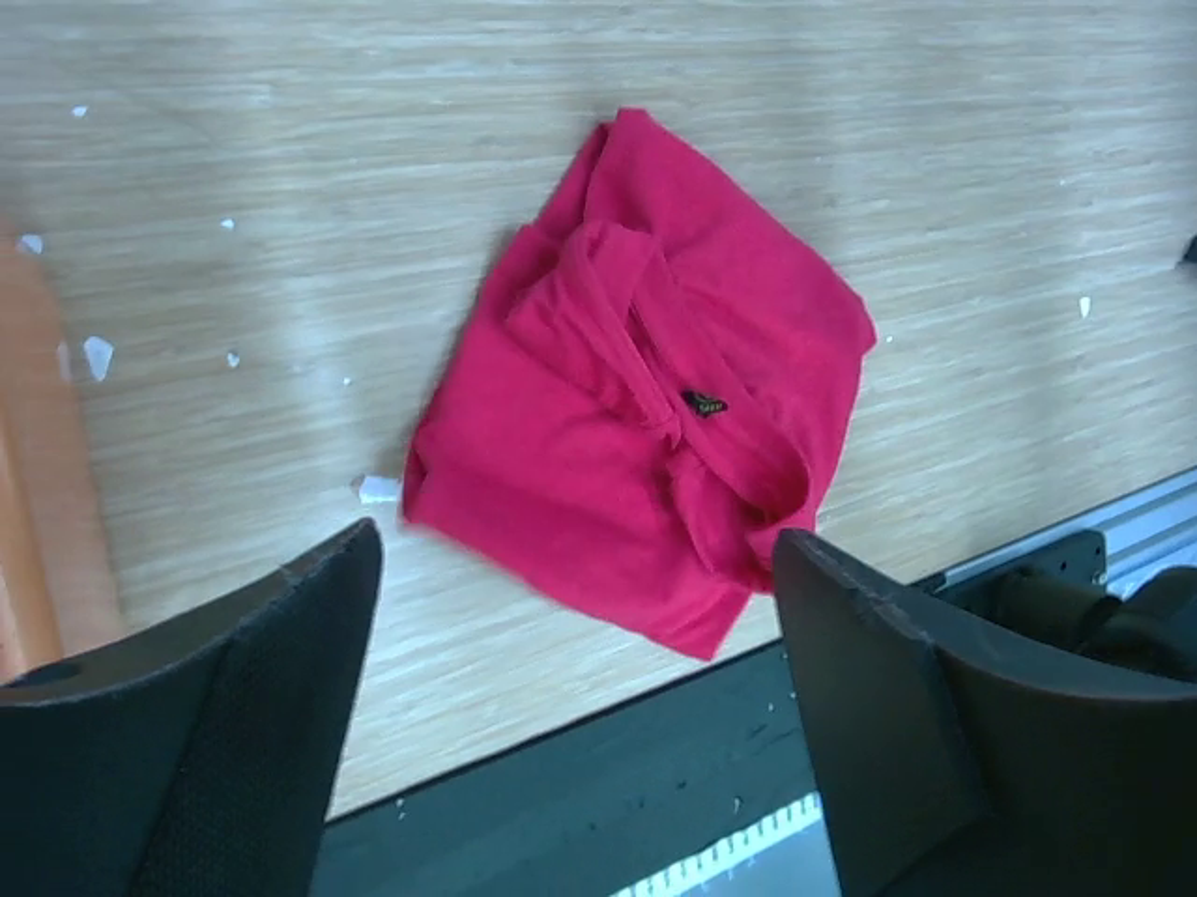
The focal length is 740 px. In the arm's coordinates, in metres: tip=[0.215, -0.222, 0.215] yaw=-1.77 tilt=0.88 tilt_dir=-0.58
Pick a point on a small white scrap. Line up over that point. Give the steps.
Small white scrap: pixel (98, 350)
Where the gripper would land: (405, 461)
Error right in the image ~ -0.115 m
Error up in the image ~ 0.047 m
Image right, in the arm's axes = (cos(yaw), sin(yaw)) = (cos(-1.77), sin(-1.77)) = (-0.198, -0.980)
Image up, in the arm's axes = (-sin(yaw), cos(yaw)) = (0.980, -0.198)
Move = error right * image right + error up * image up = -0.115 * (-0.198, -0.980) + 0.047 * (0.980, -0.198) = (0.069, 0.103) m
Target = tip + move = (0.215, -0.222) + (0.069, 0.103) = (0.284, -0.119) m
Length of the move = sqrt(0.069**2 + 0.103**2) = 0.124 m
Lined up already (within 0.02 m)? 0.124 >= 0.02, so no
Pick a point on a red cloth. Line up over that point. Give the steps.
Red cloth: pixel (563, 458)
Where the gripper would land: (405, 461)
Error right in the image ~ 0.074 m
Error up in the image ~ 0.000 m
Image right, in the arm's axes = (cos(yaw), sin(yaw)) = (cos(-1.77), sin(-1.77)) = (-0.198, -0.980)
Image up, in the arm's axes = (-sin(yaw), cos(yaw)) = (0.980, -0.198)
Move = error right * image right + error up * image up = 0.074 * (-0.198, -0.980) + 0.000 * (0.980, -0.198) = (-0.015, -0.073) m
Target = tip + move = (0.215, -0.222) + (-0.015, -0.073) = (0.200, -0.295) m
Length of the move = sqrt((-0.015)**2 + (-0.073)**2) = 0.075 m
Lined up already (within 0.02 m)? 0.075 >= 0.02, so no
